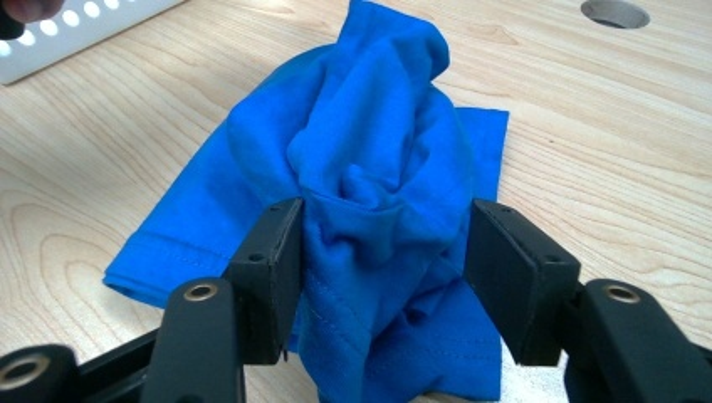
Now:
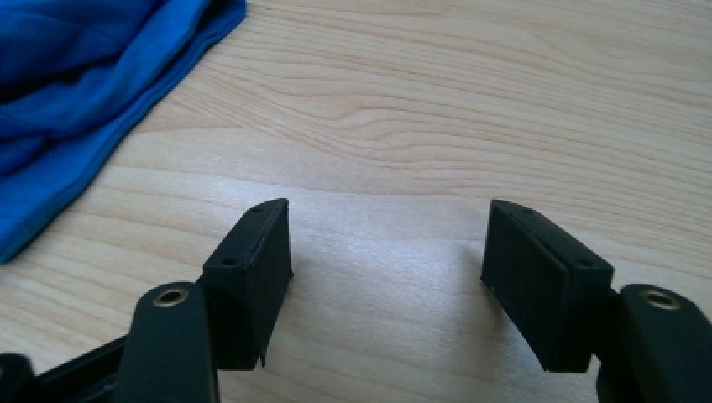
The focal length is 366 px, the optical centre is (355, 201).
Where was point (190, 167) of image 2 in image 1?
hidden
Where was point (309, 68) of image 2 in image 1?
[603, 212]
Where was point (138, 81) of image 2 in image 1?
hidden
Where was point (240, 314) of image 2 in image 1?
on the gripper
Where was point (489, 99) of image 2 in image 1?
out of view
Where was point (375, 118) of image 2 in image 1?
[680, 281]
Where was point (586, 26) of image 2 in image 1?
out of view
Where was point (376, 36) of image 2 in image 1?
[661, 191]
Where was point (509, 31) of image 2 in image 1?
out of view
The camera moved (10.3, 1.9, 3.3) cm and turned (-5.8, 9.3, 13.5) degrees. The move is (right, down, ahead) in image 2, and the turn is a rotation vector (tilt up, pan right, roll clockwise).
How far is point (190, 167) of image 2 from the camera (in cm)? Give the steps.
In image 1: hidden, so can't triangulate
Depth ≈ 12.6 cm
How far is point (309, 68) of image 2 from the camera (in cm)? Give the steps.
In image 1: (603, 212)
Lens distortion: small
Without the rotation = (603, 212) rotated by (5.8, -9.3, -13.5) degrees = (519, 129)
Shift in x = 519 - 309 = 210 px
Pixels from centre = 519 - 355 = 164 px
Depth = (focal length * move right - pixels from centre * move ahead) / shift = (366 * 10.3 - 164 * 3.3) / 210 = (3769.8 - 541.2) / 210 = 3228.6 / 210 = 15.4 cm
